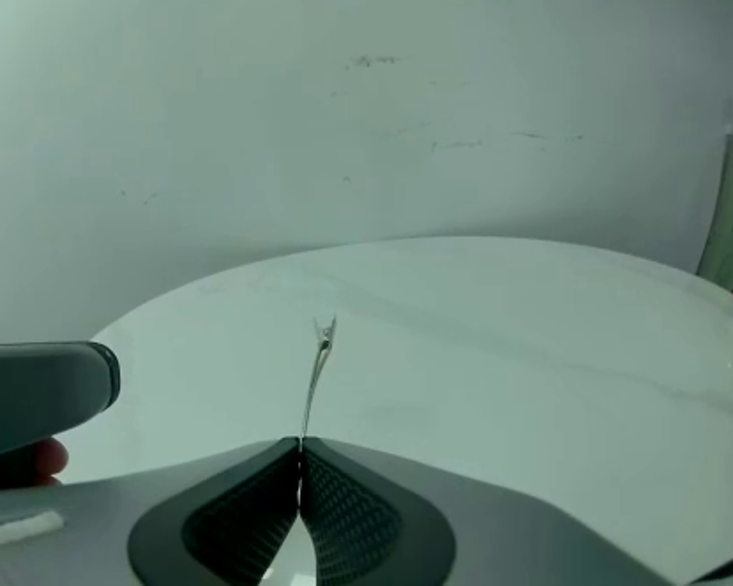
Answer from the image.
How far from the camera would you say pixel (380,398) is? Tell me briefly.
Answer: 0.215 metres.
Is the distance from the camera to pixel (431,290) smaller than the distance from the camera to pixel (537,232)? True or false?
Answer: true
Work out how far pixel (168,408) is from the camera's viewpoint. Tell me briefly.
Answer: About 0.204 metres.
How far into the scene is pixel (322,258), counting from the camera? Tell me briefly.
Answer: Roughly 0.482 metres.
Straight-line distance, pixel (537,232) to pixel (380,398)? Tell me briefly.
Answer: approx 0.486 metres
